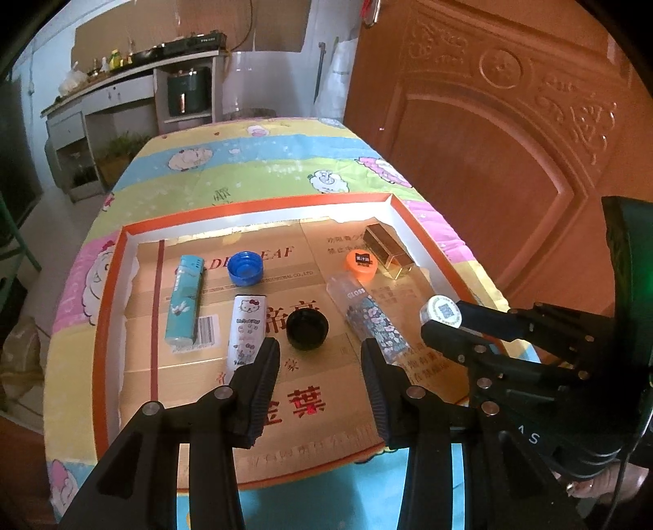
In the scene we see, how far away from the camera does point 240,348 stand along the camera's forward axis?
153mm

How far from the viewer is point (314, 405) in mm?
145

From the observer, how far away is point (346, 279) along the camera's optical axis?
0.20 m

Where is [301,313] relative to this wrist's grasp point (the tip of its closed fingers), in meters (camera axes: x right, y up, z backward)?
(-0.015, 0.010, -0.049)

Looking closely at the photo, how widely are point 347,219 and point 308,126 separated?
0.36 metres

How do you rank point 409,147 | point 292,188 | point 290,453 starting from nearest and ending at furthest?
1. point 290,453
2. point 292,188
3. point 409,147

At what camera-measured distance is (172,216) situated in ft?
0.68

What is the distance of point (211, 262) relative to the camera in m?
0.21

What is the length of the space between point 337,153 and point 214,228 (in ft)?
0.92

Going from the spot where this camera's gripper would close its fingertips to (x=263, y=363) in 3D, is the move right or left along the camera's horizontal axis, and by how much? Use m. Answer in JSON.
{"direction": "left", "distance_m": 0.024}

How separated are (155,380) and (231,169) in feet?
1.00

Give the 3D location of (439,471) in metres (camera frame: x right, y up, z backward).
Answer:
(0.029, -0.048, -0.044)

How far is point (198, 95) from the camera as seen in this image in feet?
3.24

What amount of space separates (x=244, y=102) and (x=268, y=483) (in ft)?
6.39

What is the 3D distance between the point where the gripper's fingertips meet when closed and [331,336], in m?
0.05

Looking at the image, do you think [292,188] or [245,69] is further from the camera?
[245,69]

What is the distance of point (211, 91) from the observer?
1.02m

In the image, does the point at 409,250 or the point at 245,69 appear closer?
the point at 409,250

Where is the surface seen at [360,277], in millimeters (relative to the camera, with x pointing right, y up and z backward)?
(34, 1, -219)

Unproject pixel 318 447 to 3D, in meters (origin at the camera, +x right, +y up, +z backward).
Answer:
(-0.003, -0.098, -0.124)

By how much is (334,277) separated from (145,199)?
0.947 feet

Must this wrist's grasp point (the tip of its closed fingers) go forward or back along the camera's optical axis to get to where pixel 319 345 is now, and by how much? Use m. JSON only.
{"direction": "forward", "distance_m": 0.043}

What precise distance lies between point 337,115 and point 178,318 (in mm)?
1281

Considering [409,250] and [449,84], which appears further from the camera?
[449,84]

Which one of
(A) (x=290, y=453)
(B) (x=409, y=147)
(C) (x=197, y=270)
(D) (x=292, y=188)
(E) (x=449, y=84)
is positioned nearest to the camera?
(A) (x=290, y=453)

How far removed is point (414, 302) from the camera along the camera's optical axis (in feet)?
0.71

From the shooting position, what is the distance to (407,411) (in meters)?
0.07
